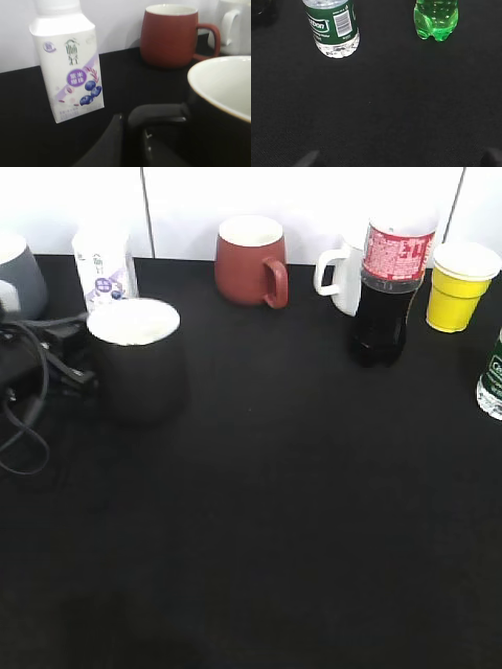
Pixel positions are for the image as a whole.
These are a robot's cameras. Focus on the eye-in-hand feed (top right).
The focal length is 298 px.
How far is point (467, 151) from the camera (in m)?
0.293
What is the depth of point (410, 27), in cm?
40.6
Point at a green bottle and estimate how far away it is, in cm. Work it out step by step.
Pixel: (438, 5)
Edge pixels: (414, 7), (458, 8)
Size in pixels = sqrt((458 - 414)^2 + (8 - 7)^2) = 44 px
Real size: about 5.6 cm
Distance = focal length * real size / size in pixels = 298 * 5.6 / 44 = 37.9 cm
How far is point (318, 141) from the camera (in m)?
0.300
